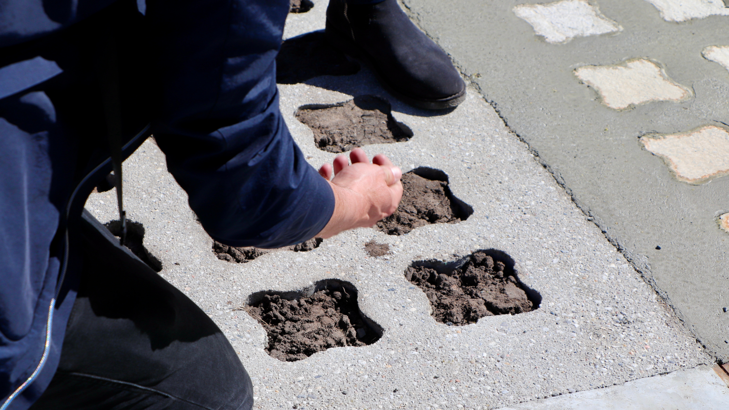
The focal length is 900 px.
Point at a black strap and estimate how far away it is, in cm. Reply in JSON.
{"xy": [113, 119], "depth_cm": 100.5}
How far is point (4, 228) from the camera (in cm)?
94.9
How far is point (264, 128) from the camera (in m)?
1.03
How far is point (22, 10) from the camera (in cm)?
89.6
